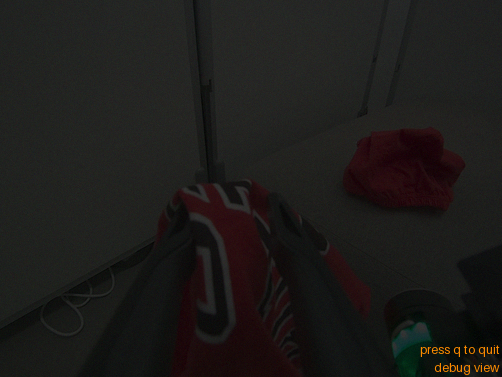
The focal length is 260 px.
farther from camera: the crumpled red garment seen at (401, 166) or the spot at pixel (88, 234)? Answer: The spot at pixel (88, 234)
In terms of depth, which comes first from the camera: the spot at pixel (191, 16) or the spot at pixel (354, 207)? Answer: The spot at pixel (354, 207)
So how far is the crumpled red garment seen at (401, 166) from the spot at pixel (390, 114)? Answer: 53.3 centimetres
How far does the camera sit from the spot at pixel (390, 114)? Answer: 87.2 centimetres
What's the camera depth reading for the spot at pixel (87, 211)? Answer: 61.6 centimetres
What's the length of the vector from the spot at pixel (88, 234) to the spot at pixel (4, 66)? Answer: 39.8 centimetres
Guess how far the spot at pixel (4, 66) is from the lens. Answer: 41.3 centimetres
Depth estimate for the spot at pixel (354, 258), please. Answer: 40.5 centimetres
